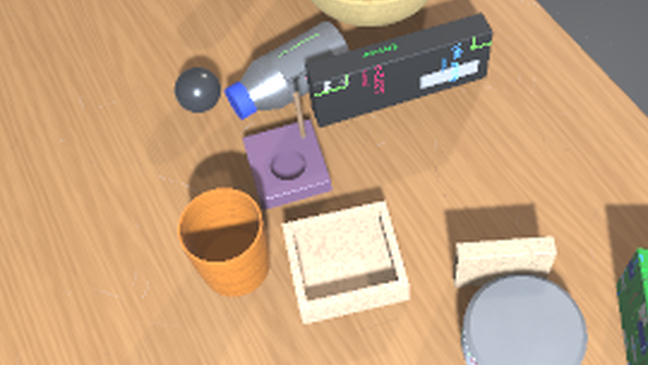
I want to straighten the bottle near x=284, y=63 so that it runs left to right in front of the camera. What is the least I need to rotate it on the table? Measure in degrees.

34 deg

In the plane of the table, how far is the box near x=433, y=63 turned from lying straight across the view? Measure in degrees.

17 deg

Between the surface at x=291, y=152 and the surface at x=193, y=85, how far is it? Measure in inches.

4 in

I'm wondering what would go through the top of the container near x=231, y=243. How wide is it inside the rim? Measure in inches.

2 in

